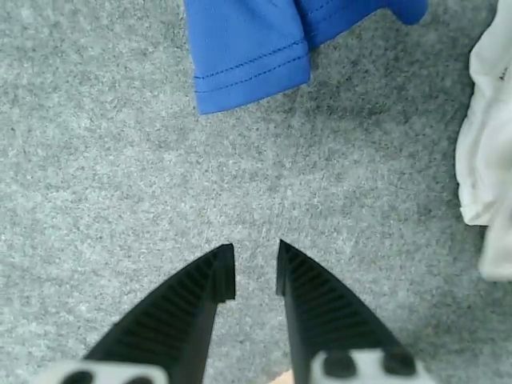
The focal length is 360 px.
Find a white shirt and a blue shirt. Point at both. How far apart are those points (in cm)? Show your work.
White shirt: pixel (488, 160), depth: about 17.6 cm
Blue shirt: pixel (249, 41), depth: about 15.8 cm
Offset in the image plane: about 12.6 cm
Depth offset = 17.6 - 15.8 = 1.8 cm
Distance = sqrt(offset in the image plane^2 + depth offset^2) = sqrt(12.6^2 + 1.8^2) = 12.7 cm
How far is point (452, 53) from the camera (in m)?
0.176
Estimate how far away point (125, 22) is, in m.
0.175
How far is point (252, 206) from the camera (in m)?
0.202
